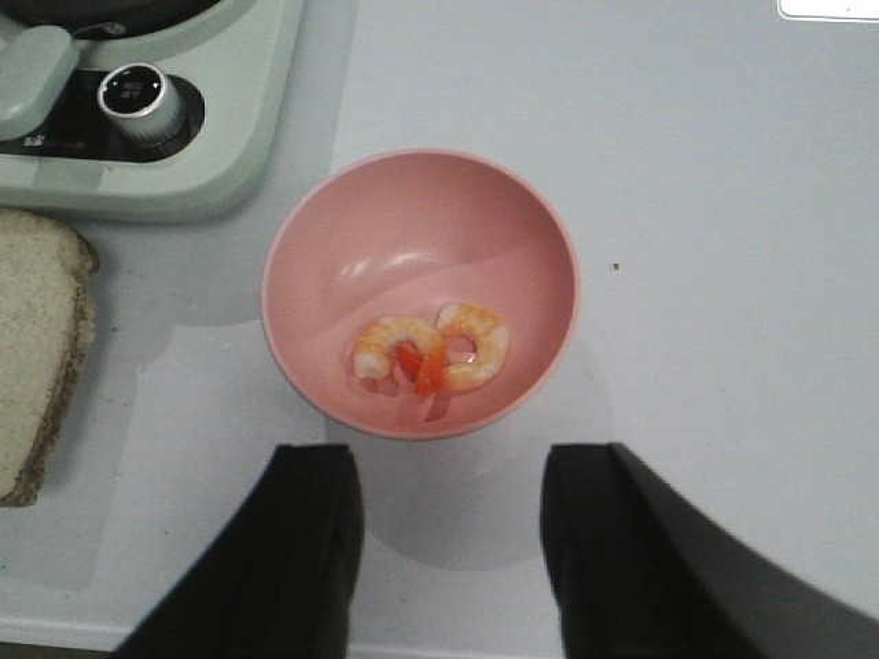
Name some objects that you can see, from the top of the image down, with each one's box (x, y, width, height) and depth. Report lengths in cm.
- light green portable stove: [0, 0, 304, 222]; 32.2 cm
- pink bowl: [262, 150, 318, 289]; 33.7 cm
- bread slice: [0, 209, 99, 298]; 31.4 cm
- orange shrimp: [437, 303, 73, 88]; 32.2 cm
- orange shrimp: [353, 316, 93, 79]; 31.6 cm

